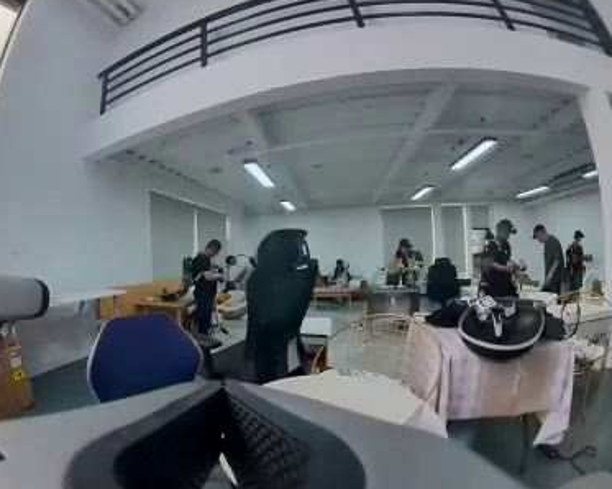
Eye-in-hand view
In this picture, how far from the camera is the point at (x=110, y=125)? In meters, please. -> Around 2.035m
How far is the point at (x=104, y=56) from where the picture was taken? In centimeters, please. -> Around 229.7cm
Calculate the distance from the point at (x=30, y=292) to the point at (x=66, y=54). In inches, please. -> Around 154.5in
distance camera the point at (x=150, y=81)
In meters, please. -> Around 2.181m
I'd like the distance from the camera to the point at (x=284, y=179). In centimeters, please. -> Around 489.8cm
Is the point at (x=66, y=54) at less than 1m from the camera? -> No
